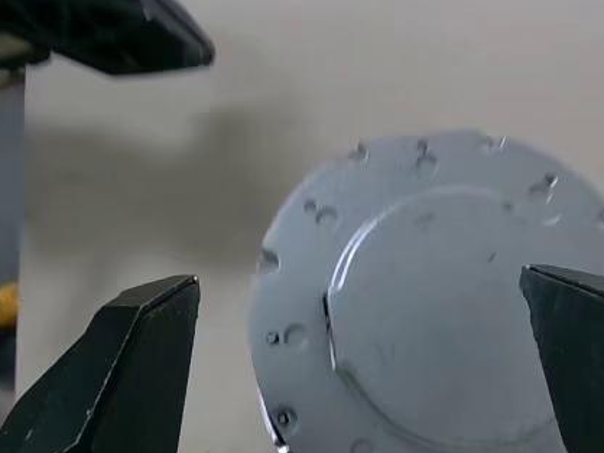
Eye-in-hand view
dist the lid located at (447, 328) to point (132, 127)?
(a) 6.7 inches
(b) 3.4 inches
a
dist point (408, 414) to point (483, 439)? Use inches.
0.6 inches
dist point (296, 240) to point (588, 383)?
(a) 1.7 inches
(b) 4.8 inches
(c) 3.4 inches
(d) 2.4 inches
d
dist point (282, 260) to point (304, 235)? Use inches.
0.3 inches
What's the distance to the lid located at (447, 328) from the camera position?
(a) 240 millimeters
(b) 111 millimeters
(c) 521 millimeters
b
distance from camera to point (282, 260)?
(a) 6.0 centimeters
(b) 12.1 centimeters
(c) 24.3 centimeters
b
